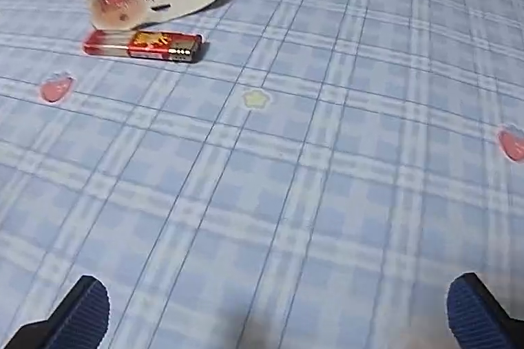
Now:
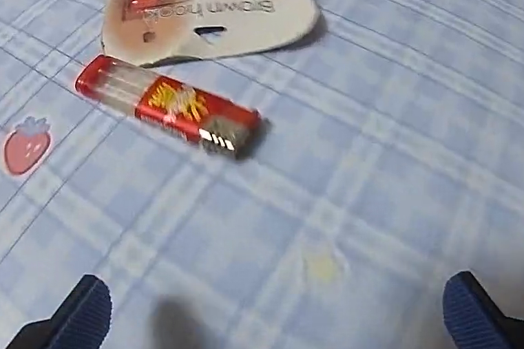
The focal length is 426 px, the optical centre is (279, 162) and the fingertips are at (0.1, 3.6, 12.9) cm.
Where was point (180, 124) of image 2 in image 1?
[156, 50]
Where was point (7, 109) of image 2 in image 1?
[36, 74]
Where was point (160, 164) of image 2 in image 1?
[149, 73]
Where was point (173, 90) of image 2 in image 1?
[148, 35]
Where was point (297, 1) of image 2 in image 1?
out of view
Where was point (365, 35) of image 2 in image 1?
out of view
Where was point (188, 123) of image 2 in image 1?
[160, 48]
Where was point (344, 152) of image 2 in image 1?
[256, 47]
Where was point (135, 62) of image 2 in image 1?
[119, 29]
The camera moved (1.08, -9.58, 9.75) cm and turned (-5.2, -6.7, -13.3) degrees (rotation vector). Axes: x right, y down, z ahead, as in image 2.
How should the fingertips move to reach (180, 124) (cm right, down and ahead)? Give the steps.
Match in image 1: (156, 50)
Lens distortion: too large to triangulate
Estimated depth ≈ 16.2 cm
Right of the camera = (x - centre x) · depth / focal length = (180 - 279) · 16.2 / 426 = -3.8 cm
Down from the camera = (y - centre y) · depth / focal length = (124 - 162) · 16.2 / 426 = -1.4 cm
Offset = (right, down, depth) - fingertips = (-3.8, -1.4, 16.2) - (0.1, 3.6, 12.9) = (-3.9, -5.0, 3.3) cm
If I closed now, would that point be between the fingertips? no
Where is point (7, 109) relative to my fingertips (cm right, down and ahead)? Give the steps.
Match in image 1: (36, 74)
Lens distortion: too large to triangulate
Estimated depth ≈ 17.3 cm
Right of the camera ≈ -13.1 cm
Down from the camera ≈ -2.6 cm
Offset = (right, down, depth) - fingertips = (-13.1, -2.6, 17.3) - (0.1, 3.6, 12.9) = (-13.2, -6.2, 4.4) cm
If I closed now, would that point be between the fingertips? no
